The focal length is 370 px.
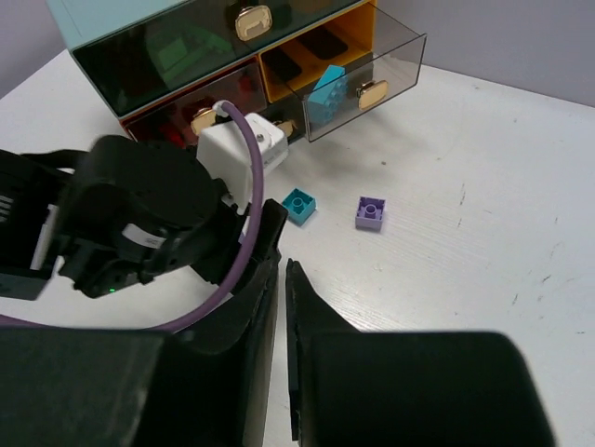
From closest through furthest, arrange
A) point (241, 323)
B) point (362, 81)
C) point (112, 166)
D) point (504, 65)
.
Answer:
point (241, 323)
point (112, 166)
point (362, 81)
point (504, 65)

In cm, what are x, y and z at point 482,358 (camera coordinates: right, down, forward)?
(1.7, 1.2, 3.3)

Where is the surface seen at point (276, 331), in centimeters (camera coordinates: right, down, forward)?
(-2.3, 11.1, 39.9)

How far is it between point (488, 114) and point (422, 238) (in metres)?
0.233

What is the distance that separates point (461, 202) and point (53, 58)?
85.1cm

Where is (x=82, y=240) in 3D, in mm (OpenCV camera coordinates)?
(-123, 7, 206)

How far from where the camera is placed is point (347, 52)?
48.5 cm

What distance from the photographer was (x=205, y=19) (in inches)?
13.47

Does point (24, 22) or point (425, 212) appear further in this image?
point (24, 22)

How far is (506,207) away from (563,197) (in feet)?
0.231

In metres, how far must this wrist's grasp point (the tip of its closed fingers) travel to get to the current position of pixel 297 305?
0.056

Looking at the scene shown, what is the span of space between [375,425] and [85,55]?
37.3 cm

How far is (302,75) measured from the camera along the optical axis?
0.473 meters

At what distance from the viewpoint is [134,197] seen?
0.185 meters

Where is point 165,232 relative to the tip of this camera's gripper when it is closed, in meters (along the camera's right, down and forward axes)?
(-0.066, -0.015, 0.051)

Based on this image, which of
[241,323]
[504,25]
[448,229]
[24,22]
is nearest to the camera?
[241,323]

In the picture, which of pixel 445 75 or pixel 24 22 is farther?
pixel 24 22

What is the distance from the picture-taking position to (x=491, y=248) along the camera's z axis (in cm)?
41.6

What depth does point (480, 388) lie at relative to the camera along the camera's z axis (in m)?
0.031

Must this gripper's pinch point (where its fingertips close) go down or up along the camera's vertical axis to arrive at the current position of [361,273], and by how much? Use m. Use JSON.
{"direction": "down", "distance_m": 0.034}

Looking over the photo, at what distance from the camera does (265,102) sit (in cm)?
45.1

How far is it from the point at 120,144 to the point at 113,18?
8.06 inches

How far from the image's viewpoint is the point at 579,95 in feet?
1.647

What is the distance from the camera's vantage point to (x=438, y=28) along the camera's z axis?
530 millimetres

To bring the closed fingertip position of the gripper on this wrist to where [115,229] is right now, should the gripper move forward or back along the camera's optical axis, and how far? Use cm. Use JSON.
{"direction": "forward", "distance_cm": 5.7}

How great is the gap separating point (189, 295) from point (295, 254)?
13.5 centimetres

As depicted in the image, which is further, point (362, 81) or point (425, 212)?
point (425, 212)
